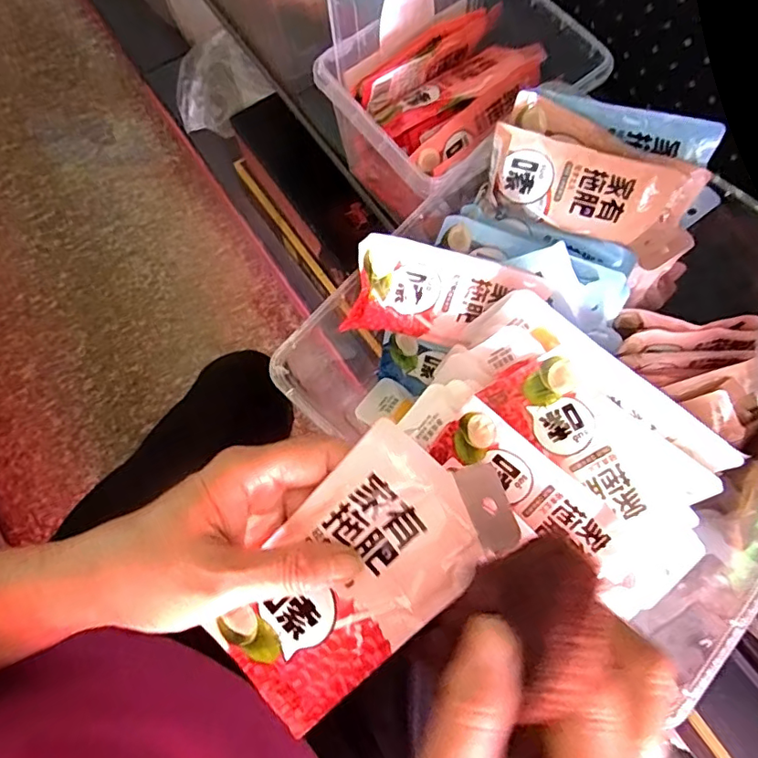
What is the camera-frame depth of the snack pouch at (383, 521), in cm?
23.0
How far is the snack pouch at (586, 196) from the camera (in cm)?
37.4
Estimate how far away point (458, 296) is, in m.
0.355
